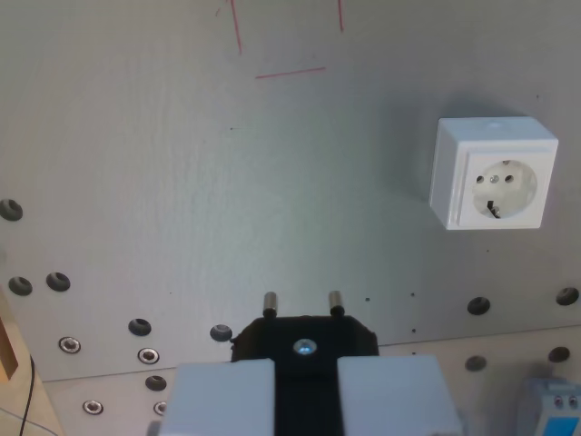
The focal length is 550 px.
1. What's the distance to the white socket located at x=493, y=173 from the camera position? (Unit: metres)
It's roughly 0.36 metres from the lens.
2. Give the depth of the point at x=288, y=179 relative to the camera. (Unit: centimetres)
39 centimetres or so.
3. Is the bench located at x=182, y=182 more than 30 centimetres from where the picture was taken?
yes
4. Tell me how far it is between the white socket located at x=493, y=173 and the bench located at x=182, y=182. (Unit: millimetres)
That's roughly 212 millimetres.
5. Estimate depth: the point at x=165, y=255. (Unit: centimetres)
Approximately 42 centimetres.
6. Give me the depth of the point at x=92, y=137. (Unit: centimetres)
The depth is 38 centimetres.
